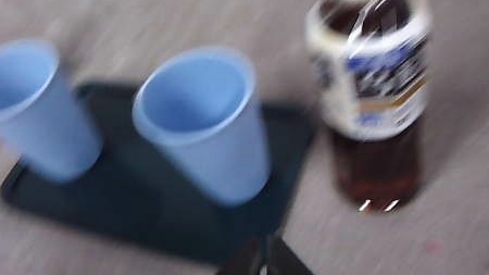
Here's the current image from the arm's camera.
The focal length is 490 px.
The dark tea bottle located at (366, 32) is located fifteen centimetres from the end effector's fingertips.
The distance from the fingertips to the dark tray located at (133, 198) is thirty-two centimetres.
